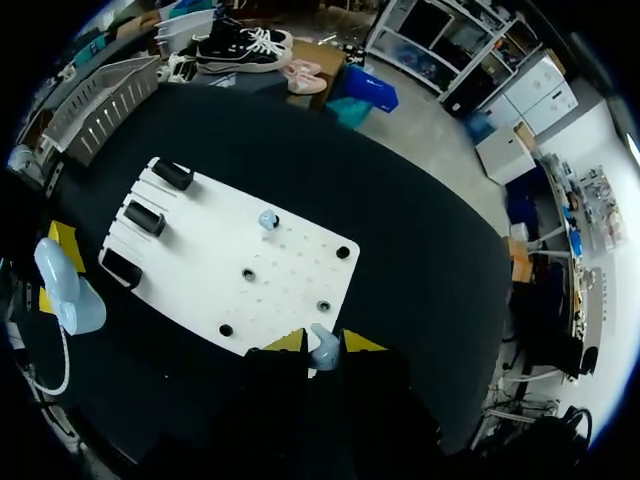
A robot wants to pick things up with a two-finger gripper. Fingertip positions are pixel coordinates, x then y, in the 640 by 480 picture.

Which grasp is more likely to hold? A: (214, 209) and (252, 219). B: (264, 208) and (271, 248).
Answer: B

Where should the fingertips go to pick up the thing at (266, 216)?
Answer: [[250, 224], [284, 230]]

